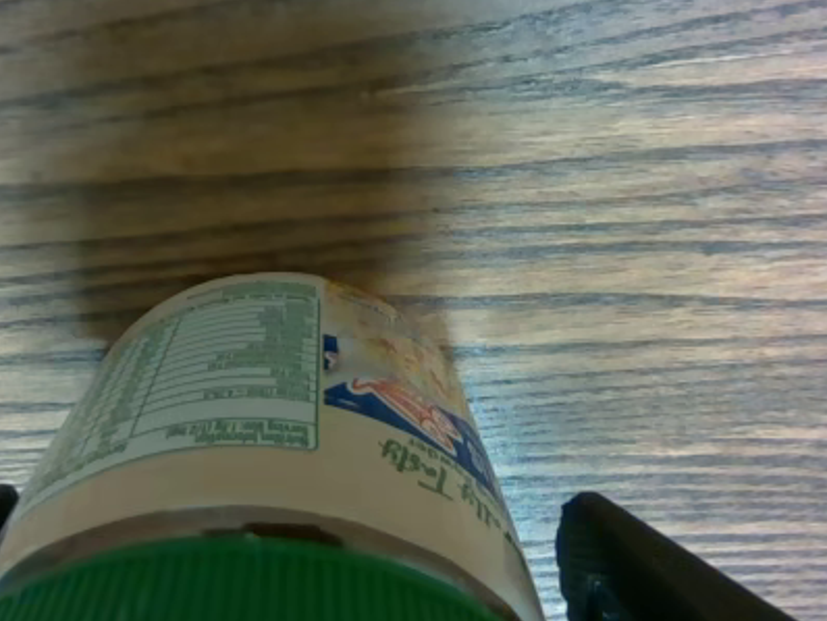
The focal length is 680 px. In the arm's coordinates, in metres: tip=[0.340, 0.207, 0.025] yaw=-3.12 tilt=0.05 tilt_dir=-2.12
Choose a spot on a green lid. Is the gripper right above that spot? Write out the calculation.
Green lid: pixel (202, 595)
Going straight down, the gripper lands at: (309, 405)
Offset right in the picture ~ -0.009 m
Offset up in the picture ~ 0.024 m (measured parallel to the ground, though from here the point appears below the landing spot)
Picture right, in the arm's axes = (cos(yaw), sin(yaw)) = (cos(-3.12), sin(-3.12)) = (-1.000, -0.022)
Picture up, in the arm's axes = (-sin(yaw), cos(yaw)) = (0.022, -1.000)
Move = offset right * picture right + offset up * picture up = -0.009 * (-1.000, -0.022) + 0.024 * (0.022, -1.000) = (0.010, -0.024) m
Target = tip + move = (0.340, 0.207) + (0.010, -0.024) = (0.350, 0.183) m
Distance to move = sqrt(0.010**2 + (-0.024)**2) = 0.026 m
Lined up (within 0.02 m)? 0.026 >= 0.02, so no
